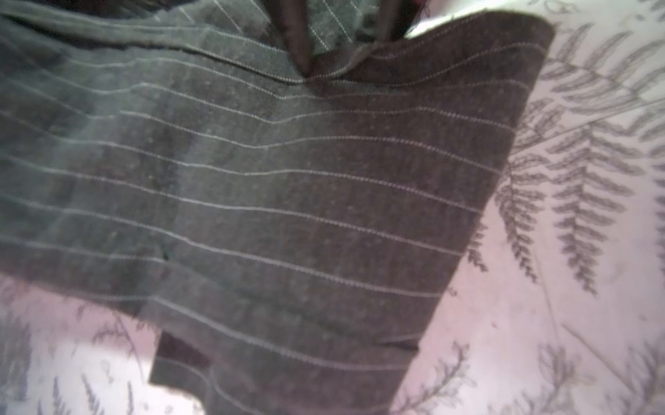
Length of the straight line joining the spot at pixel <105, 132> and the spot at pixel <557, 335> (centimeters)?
16.5 cm.
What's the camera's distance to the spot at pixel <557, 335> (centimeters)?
6.4 cm.
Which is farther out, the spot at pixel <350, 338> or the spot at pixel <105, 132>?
The spot at pixel <105, 132>.
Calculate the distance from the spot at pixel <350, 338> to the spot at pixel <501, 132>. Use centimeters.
7.5 cm.
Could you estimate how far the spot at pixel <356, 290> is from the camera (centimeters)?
7.0 cm.
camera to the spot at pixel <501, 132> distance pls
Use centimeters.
7.4 cm.
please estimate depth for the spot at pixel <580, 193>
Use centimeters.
6.8 cm.
